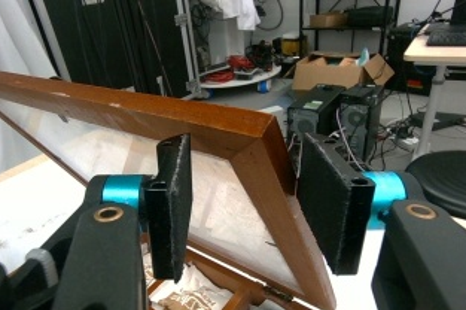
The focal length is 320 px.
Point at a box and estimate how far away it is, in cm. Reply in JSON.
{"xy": [326, 67], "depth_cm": 230.2}
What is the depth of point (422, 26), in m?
2.245
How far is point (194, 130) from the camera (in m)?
0.115
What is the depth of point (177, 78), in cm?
255.6
